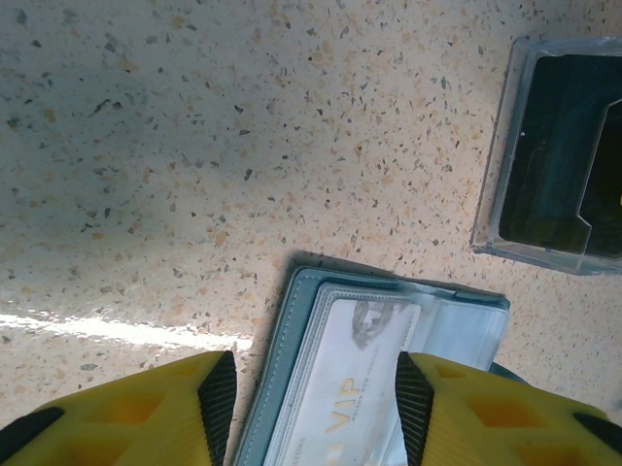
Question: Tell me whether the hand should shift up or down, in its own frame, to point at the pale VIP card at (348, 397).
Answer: Down.

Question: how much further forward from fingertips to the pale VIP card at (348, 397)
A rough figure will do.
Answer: About 0.05 m.

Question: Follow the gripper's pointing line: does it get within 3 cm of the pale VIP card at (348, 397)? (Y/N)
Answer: N

